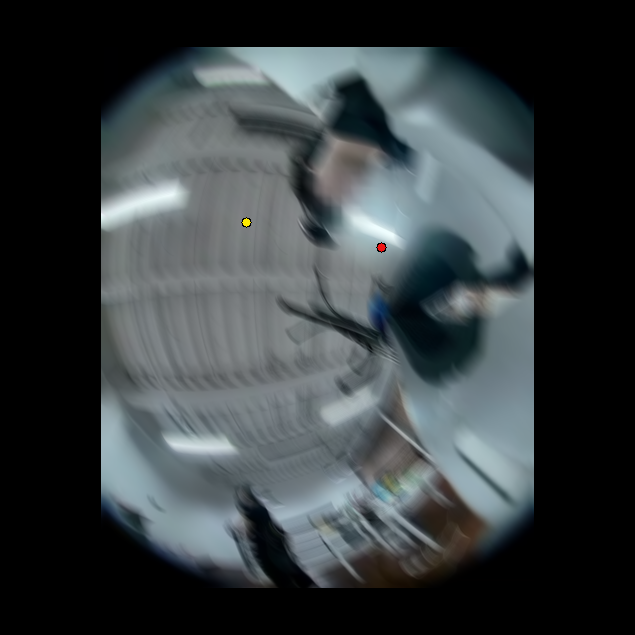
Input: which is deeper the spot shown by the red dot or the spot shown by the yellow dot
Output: the spot shown by the red dot
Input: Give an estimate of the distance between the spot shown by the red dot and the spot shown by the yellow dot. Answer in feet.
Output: about 8.2 ft
